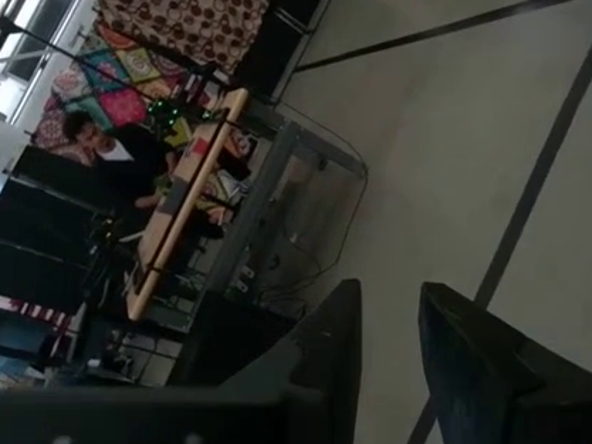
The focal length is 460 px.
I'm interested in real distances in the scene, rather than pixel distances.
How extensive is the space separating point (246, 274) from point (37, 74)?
2357 millimetres

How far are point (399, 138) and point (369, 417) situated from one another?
1508 mm

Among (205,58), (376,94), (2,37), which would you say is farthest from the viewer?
(205,58)

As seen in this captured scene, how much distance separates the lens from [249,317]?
2.313m

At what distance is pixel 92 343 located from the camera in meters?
2.549

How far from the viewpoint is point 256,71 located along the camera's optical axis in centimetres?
506.6

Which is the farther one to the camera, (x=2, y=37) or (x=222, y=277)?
(x=2, y=37)

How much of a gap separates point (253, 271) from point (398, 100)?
1401 mm

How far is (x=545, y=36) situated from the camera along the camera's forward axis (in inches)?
73.99

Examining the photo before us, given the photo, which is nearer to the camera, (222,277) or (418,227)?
(418,227)

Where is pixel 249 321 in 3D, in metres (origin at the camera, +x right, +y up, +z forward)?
(-0.223, -0.487, 2.302)

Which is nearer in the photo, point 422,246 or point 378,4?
point 422,246

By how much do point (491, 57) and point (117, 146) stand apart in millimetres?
2133

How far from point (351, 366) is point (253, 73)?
207.43 inches

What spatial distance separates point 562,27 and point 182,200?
1.895m

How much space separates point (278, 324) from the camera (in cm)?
239.9

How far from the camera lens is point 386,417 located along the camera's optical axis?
1773 millimetres

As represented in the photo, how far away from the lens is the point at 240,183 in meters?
2.887

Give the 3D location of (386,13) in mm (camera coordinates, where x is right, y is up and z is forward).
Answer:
(708, 1627, 3512)

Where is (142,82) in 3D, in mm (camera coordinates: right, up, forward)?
(-1295, 1191, 4123)

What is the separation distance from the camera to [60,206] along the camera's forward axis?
12.026 ft

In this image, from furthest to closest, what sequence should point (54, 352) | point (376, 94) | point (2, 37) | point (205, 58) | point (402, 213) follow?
point (205, 58) → point (2, 37) → point (376, 94) → point (54, 352) → point (402, 213)

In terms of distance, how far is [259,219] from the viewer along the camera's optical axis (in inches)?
102.36
